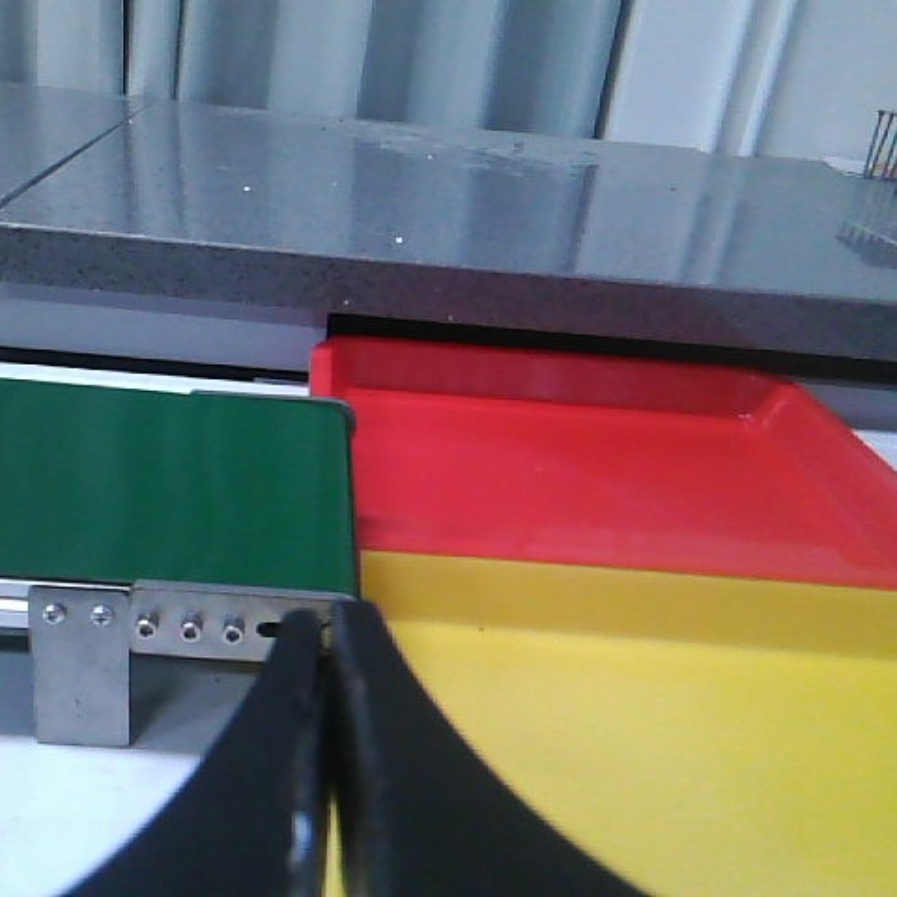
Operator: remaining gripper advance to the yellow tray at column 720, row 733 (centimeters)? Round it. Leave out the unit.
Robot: 20
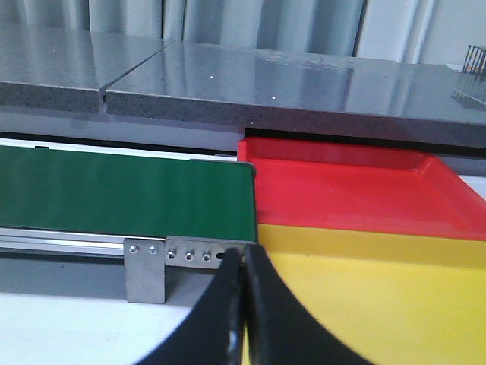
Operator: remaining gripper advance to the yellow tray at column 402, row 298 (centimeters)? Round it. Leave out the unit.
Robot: 20
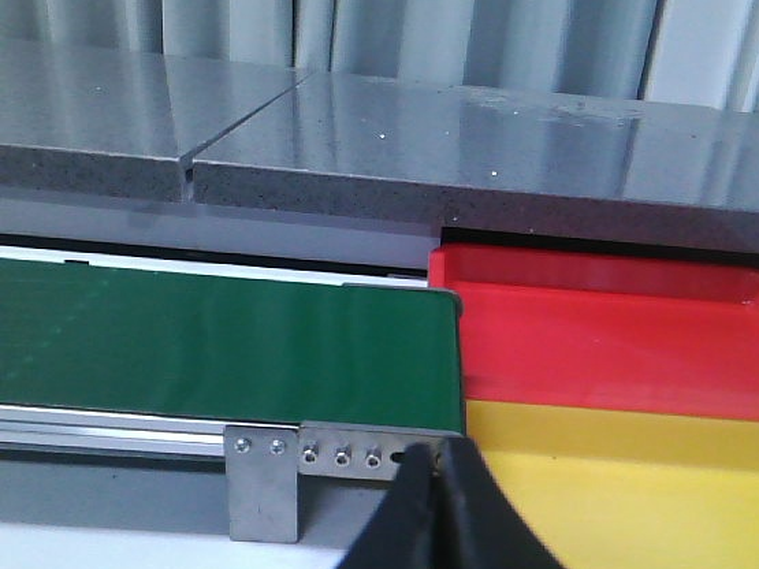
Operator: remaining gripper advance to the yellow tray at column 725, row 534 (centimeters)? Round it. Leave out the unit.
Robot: 20
